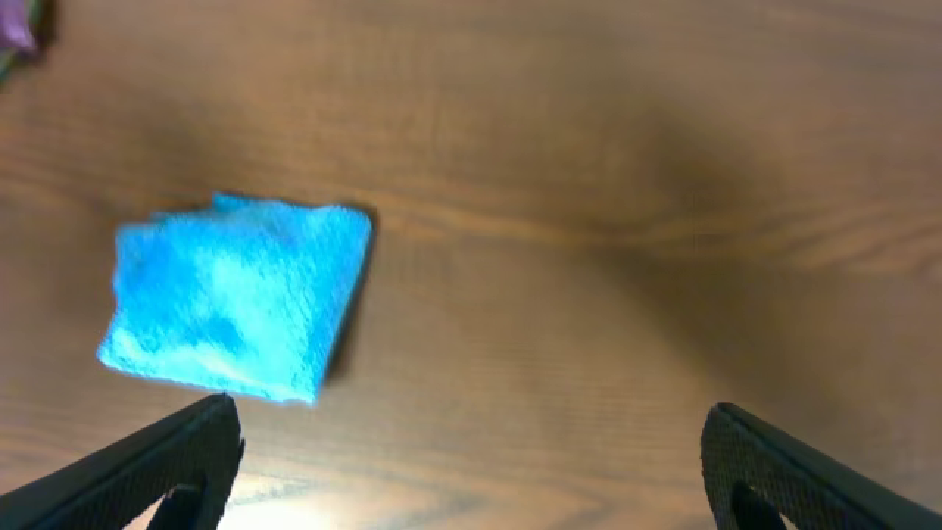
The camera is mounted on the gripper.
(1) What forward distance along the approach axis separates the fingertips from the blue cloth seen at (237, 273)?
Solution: About 0.204 meters
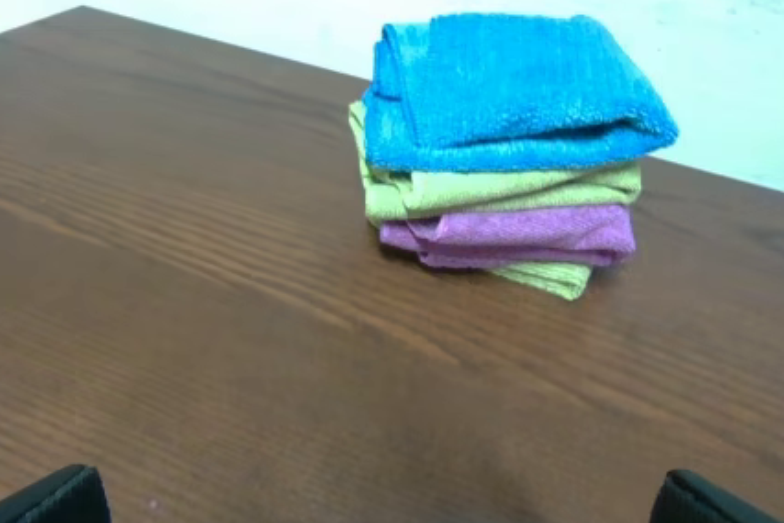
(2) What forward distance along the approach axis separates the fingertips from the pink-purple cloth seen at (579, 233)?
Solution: About 0.255 meters
